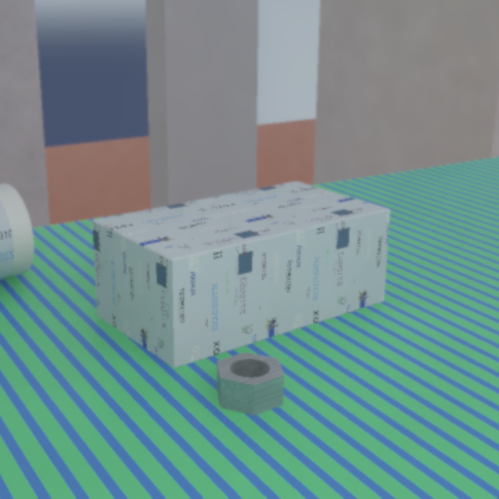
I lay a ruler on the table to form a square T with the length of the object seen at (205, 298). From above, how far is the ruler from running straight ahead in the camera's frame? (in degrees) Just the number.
38
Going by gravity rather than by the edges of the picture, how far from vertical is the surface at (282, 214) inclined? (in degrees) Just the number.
90
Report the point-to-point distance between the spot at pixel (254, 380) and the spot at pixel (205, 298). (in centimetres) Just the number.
6.6
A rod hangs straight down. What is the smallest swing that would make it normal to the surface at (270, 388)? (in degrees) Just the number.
89
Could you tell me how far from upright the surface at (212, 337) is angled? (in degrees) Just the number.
0
